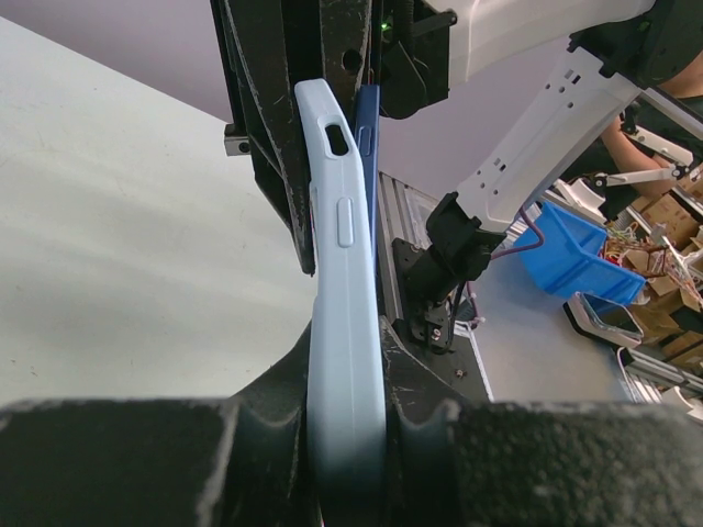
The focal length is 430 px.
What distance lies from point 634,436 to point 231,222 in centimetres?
51.2

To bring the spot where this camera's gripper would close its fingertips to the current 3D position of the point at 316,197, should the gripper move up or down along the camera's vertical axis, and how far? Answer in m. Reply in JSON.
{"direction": "up", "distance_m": 0.035}

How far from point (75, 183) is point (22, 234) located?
0.088 metres

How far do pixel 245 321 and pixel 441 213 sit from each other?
0.270m

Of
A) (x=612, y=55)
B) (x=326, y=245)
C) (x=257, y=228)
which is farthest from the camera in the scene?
(x=257, y=228)

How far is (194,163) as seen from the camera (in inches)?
21.91

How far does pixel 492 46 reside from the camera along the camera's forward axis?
30.7 centimetres

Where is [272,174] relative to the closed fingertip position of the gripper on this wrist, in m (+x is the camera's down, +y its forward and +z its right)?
(-0.062, 0.057, -0.038)

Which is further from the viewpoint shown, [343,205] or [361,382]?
[343,205]

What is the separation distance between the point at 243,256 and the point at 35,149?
233mm

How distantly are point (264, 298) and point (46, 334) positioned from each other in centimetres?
19.2

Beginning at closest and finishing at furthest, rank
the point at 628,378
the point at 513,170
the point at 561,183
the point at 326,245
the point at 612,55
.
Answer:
1. the point at 326,245
2. the point at 612,55
3. the point at 513,170
4. the point at 628,378
5. the point at 561,183

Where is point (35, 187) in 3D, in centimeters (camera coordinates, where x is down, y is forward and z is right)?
(-7.6, 40.2, -30.3)

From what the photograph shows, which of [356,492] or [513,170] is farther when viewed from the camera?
[513,170]

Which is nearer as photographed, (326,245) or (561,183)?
(326,245)

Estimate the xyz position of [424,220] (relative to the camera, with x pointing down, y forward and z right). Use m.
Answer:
(-0.085, 0.781, 0.126)

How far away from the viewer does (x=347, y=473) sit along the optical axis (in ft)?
0.228

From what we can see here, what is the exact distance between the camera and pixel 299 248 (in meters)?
0.172

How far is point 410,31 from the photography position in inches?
10.48

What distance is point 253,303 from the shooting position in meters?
0.440

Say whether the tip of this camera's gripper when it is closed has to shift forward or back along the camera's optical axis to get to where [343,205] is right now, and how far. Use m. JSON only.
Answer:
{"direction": "back", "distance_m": 0.052}

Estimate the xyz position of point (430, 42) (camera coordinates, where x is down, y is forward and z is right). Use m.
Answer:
(-0.145, 0.275, 0.048)

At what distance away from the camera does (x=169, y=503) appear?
1.17 inches

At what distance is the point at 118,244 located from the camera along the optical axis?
0.404 metres

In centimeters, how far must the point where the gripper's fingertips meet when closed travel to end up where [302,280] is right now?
35.9

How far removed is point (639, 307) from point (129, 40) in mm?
4152

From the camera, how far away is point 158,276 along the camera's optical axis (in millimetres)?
403
